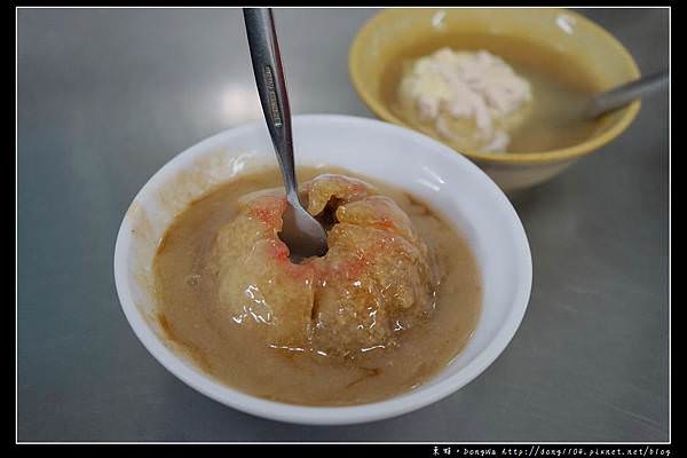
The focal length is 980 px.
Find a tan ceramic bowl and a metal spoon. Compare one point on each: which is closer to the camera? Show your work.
Tan ceramic bowl: pixel (507, 24), depth ≈ 44.0 cm
Metal spoon: pixel (281, 134), depth ≈ 30.8 cm
Compare the depths: 30.8 < 44.0
Answer: metal spoon
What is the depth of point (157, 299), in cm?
29.5
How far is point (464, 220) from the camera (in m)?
0.324
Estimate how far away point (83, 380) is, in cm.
33.7
